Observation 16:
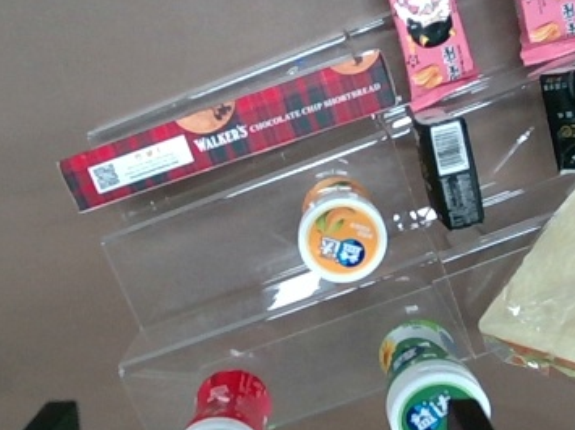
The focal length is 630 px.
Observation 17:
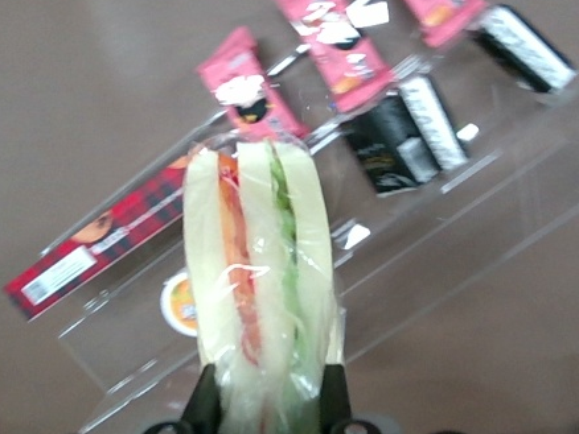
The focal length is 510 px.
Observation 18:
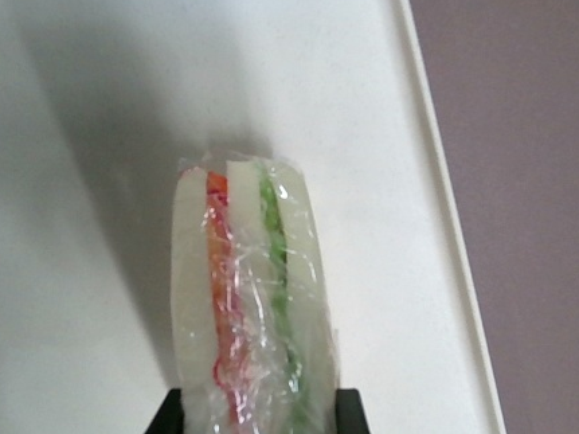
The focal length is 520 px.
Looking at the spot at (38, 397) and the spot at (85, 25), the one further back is the spot at (38, 397).
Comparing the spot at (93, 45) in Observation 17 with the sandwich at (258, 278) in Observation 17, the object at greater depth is the spot at (93, 45) in Observation 17.
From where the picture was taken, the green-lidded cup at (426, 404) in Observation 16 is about 0.34 metres away.
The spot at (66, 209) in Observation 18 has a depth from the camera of 0.23 metres.
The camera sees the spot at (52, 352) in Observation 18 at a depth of 0.25 metres.
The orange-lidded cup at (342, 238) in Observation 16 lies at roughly 0.38 metres from the camera.
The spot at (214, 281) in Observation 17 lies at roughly 0.16 metres from the camera.
